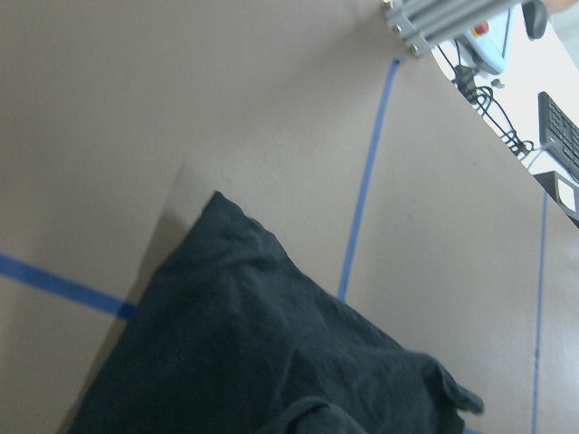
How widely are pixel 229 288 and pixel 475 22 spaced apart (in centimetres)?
37.6

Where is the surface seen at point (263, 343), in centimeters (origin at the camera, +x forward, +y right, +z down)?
(29.3, -1.8, 8.6)

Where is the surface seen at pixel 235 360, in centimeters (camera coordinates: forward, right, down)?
(28.2, -3.6, 9.4)

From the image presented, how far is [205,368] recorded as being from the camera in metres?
0.269

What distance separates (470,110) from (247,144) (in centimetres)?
38.6

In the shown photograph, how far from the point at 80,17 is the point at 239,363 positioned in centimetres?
24.5

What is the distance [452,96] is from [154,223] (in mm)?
437

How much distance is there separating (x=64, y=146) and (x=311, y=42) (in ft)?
0.795

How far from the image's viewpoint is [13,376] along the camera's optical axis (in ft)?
0.708

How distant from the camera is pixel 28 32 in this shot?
244 mm

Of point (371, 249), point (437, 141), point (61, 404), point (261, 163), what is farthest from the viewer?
point (437, 141)

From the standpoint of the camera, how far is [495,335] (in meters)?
0.527

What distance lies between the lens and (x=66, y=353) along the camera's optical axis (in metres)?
0.232

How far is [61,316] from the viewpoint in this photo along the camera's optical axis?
0.764 ft

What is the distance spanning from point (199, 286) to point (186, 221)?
1.81 inches

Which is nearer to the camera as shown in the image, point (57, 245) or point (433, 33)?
point (57, 245)

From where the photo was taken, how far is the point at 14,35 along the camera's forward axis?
0.783 ft

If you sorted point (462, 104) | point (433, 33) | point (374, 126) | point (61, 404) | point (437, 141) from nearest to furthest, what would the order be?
point (61, 404), point (374, 126), point (433, 33), point (437, 141), point (462, 104)

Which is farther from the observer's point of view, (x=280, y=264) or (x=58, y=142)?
(x=280, y=264)

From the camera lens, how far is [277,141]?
1.121 feet

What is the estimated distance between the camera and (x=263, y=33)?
355mm

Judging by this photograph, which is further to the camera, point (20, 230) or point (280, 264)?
point (280, 264)

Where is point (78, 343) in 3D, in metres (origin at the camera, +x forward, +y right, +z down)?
(0.236, -0.119, 0.070)
